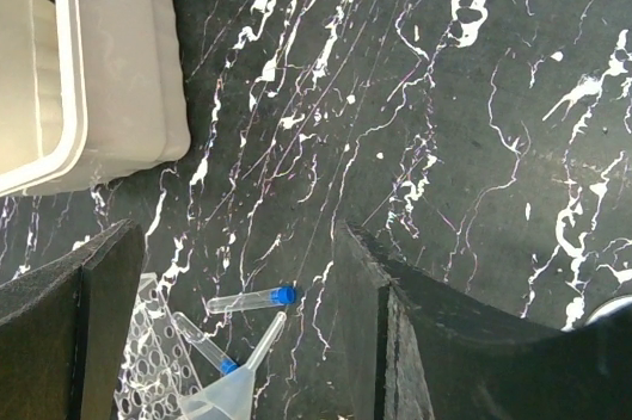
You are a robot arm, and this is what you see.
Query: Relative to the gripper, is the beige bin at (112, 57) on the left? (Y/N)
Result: Y.
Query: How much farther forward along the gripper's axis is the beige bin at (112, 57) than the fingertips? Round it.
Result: 23 cm.
